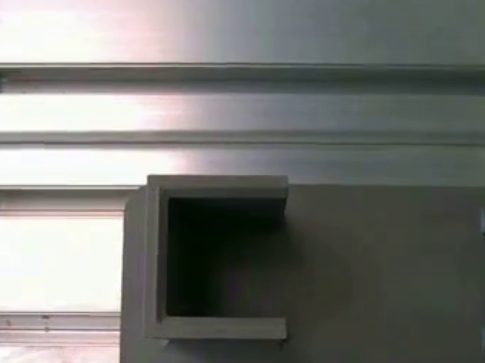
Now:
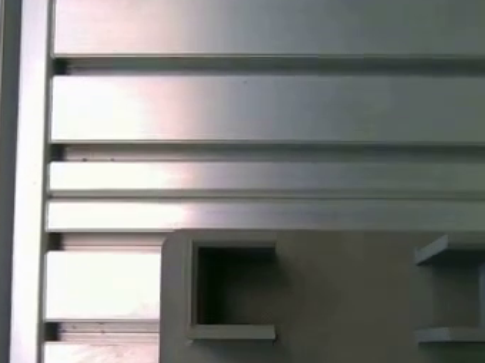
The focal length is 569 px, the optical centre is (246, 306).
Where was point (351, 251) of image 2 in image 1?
[392, 215]
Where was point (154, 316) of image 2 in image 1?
[115, 307]
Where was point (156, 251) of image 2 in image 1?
[117, 216]
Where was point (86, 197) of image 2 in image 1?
[22, 141]
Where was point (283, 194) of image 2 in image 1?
[295, 138]
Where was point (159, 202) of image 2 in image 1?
[123, 149]
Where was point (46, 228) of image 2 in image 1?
out of view
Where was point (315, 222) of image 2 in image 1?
[341, 177]
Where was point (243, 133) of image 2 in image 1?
[240, 53]
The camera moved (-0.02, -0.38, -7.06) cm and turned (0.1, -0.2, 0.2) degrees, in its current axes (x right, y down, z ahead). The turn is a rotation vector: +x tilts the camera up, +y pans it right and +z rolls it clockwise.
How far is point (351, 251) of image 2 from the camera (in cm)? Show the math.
Same point in image 1: (392, 215)
Lens distortion: small
Corrected for the turn = (392, 215) rotated by (-0.1, 0.2, -0.2) degrees = (394, 215)
Shift in x = 394 - 351 = 43 px
Pixels from centre = 394 - 246 = 148 px
Depth = (focal length * move right - pixels from centre * move ahead) / shift = (569 * (-0.02) - 148 * (-7.06)) / 43 = (-11.38 - (-1044.88)) / 43 = 1033.5 / 43 = 24.0 cm
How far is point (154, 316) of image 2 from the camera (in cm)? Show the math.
Same point in image 1: (115, 307)
Lens distortion: small
Corrected for the turn = (115, 307) rotated by (-0.1, 0.2, -0.2) degrees = (117, 308)
Shift in x = 117 - 154 = -37 px
Pixels from centre = 117 - 246 = -129 px
Depth = (focal length * move right - pixels from centre * move ahead) / shift = (569 * (-0.02) - (-129) * (-7.06)) / (-37) = (-11.38 - 910.74) / (-37) = -922.12 / (-37) = 24.9 cm
